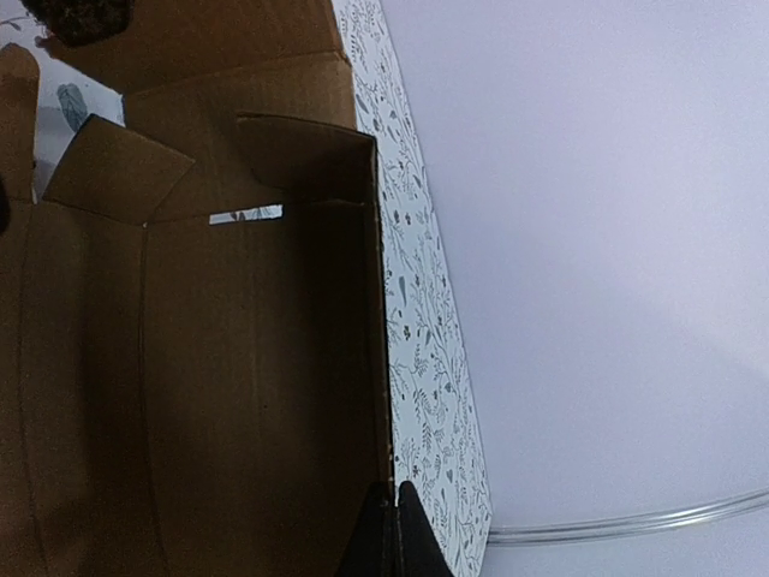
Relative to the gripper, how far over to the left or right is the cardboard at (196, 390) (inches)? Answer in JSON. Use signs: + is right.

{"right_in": -2.6}

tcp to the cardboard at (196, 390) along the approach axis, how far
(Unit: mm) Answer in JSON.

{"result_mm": 41}

